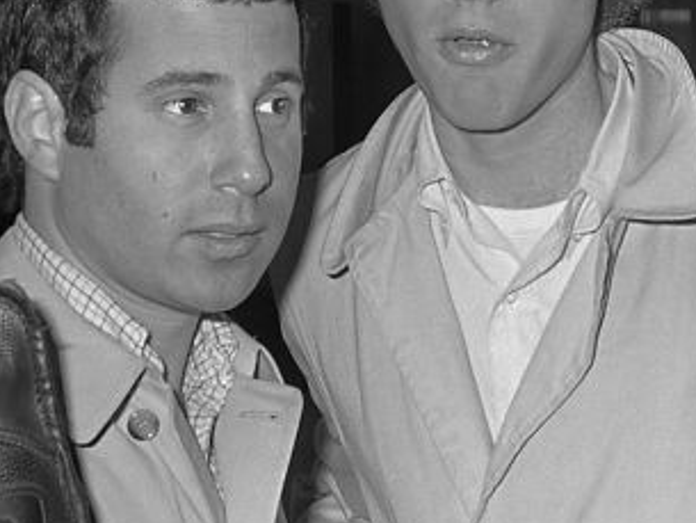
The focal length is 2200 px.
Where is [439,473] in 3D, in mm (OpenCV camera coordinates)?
(82, 190, 1983)

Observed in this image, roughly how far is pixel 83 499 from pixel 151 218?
1.11ft

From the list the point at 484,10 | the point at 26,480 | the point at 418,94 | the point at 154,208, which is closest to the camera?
the point at 26,480

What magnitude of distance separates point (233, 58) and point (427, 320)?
0.56 meters

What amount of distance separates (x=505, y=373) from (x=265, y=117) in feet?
1.80

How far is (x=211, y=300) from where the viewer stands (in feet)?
5.01

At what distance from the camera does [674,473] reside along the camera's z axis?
1869mm

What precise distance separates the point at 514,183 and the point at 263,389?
1.34ft

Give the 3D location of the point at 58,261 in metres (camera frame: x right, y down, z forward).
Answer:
(-0.20, 0.00, 1.55)

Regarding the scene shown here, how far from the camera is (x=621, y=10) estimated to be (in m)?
2.19

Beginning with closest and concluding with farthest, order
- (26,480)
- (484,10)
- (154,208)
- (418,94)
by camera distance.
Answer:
1. (26,480)
2. (154,208)
3. (484,10)
4. (418,94)

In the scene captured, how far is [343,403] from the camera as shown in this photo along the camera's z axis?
6.98 ft

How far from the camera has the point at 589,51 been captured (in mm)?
2009

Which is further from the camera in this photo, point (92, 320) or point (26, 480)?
point (92, 320)

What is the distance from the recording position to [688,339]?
1903 mm

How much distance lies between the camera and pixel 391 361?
2.04m

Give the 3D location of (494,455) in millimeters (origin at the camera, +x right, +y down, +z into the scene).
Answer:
(127, 168, 1918)

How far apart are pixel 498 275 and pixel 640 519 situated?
29 cm

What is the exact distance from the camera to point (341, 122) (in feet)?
49.9

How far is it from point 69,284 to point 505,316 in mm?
582

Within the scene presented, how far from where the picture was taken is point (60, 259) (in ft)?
5.11

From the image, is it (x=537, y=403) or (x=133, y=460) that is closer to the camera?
(x=133, y=460)

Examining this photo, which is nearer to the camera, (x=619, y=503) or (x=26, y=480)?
(x=26, y=480)
